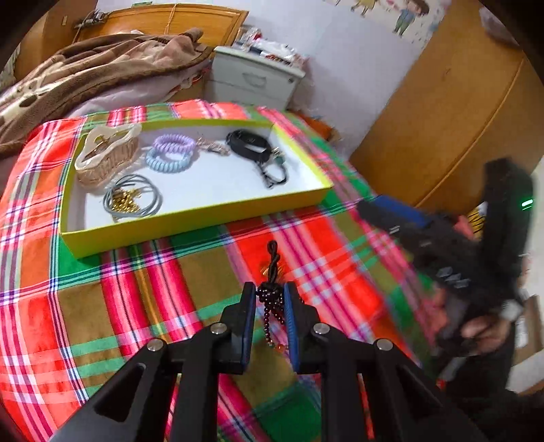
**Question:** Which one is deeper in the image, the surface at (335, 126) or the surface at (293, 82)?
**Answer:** the surface at (335, 126)

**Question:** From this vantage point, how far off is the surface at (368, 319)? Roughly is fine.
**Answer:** about 19 cm

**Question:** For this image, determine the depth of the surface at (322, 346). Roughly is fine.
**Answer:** about 7 cm

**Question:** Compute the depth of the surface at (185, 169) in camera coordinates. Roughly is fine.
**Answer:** about 21 cm

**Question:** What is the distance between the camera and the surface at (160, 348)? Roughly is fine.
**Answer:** about 6 cm

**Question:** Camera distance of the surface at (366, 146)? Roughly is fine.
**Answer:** about 122 cm

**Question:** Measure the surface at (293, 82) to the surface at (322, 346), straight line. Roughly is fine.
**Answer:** about 95 cm

